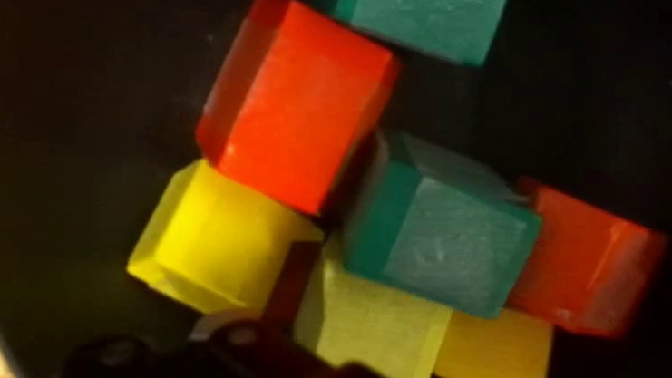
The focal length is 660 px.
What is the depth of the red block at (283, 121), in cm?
14.1
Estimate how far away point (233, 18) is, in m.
0.163
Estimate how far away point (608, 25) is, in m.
0.169
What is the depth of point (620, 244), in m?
0.158
